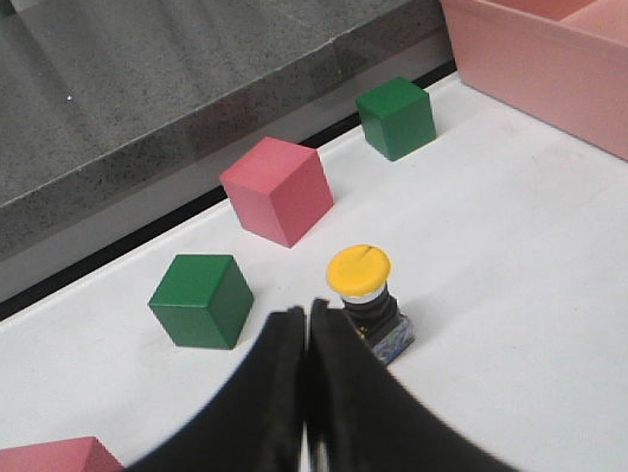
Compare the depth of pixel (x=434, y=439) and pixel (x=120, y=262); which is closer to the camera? pixel (x=434, y=439)
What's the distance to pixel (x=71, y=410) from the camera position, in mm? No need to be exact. 425mm
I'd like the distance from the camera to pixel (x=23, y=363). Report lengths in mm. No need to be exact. 475mm
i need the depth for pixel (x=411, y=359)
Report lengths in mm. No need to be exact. 371mm
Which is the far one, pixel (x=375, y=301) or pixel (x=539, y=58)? pixel (x=539, y=58)
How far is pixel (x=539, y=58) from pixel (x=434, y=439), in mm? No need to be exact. 440mm
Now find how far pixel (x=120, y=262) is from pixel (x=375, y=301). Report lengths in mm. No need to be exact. 292mm
